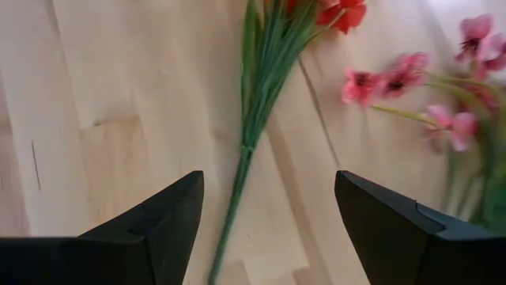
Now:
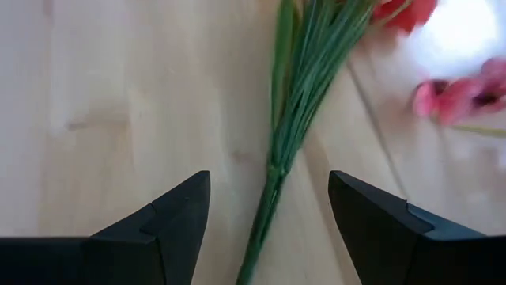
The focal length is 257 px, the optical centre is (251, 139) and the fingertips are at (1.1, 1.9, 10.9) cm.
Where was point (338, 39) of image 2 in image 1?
[288, 50]
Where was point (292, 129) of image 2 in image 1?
[256, 118]
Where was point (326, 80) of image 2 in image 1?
[279, 81]
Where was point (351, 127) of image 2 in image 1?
[301, 112]
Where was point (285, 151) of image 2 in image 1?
[252, 134]
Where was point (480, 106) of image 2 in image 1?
[390, 92]
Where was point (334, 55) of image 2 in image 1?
[284, 63]
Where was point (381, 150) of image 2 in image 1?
[322, 129]
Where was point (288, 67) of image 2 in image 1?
[252, 71]
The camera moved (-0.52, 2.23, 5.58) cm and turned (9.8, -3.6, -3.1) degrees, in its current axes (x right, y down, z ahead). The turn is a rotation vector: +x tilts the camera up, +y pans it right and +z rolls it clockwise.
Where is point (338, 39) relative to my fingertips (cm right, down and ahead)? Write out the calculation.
In image 1: (288, 50)
Lens distortion: small
With the camera's turn undone = (288, 50) rotated by (-9.8, 3.6, 3.1) degrees = (306, 99)
Shift in y = 99 - 39 = 60 px
Pixels from centre = 99 - 139 = -40 px
Depth = (focal length · move down - pixels from centre · move ahead) / shift = (257 · 2.23 - (-40) · 5.58) / 60 = (573.11 - (-223.2)) / 60 = 796.31 / 60 = 13.3 cm
Right of the camera = (x - centre x) · depth / focal length = (338 - 251) · 13.3 / 257 = 4.5 cm
Down from the camera = (y - centre y) · depth / focal length = (39 - 139) · 13.3 / 257 = -5.2 cm
Offset = (right, down, depth) - fingertips = (4.5, -5.2, 13.3) - (1.1, 1.9, 10.9) = (3.4, -7.1, 2.4) cm
Between the fingers? no
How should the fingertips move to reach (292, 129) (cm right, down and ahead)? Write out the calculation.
In image 1: (256, 118)
Lens distortion: small
With the camera's turn undone = (256, 118) rotated by (-9.8, 3.6, 3.1) degrees = (272, 163)
Shift in y = 163 - 129 = 34 px
Pixels from centre = 163 - 139 = 24 px
Depth = (focal length · move down - pixels from centre · move ahead) / shift = (257 · 2.23 - 24 · 5.58) / 34 = (573.11 - 133.92) / 34 = 439.19 / 34 = 12.9 cm
Right of the camera = (x - centre x) · depth / focal length = (292 - 251) · 12.9 / 257 = 2.1 cm
Down from the camera = (y - centre y) · depth / focal length = (129 - 139) · 12.9 / 257 = -0.5 cm
Offset = (right, down, depth) - fingertips = (2.1, -0.5, 12.9) - (1.1, 1.9, 10.9) = (1.0, -2.4, 2.0) cm
Between the fingers? no
